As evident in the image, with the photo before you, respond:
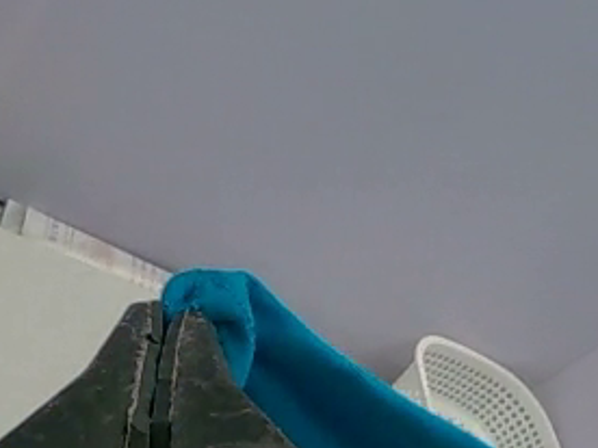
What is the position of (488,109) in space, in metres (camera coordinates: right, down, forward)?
(0.187, -0.114, 0.875)

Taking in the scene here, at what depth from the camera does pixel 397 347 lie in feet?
3.671

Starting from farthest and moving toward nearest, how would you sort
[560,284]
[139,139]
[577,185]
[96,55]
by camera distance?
[560,284]
[577,185]
[139,139]
[96,55]

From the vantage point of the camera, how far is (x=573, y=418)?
3.705 feet

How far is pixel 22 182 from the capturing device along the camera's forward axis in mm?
874

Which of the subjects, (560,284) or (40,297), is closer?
(40,297)

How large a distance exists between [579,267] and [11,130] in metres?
0.671

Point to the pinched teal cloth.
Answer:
(215,308)

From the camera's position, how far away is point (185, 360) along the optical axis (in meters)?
0.114

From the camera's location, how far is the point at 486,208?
0.968m

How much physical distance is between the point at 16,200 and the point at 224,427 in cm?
85.3

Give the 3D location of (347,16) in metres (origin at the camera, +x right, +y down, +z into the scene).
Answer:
(0.043, -0.189, 0.785)

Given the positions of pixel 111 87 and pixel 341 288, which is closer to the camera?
pixel 111 87

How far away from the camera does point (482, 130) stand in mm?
892

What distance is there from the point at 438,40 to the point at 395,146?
0.125 meters

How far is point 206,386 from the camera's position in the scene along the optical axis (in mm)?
104

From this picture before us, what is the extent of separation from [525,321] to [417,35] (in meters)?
0.458

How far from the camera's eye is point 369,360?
1134mm
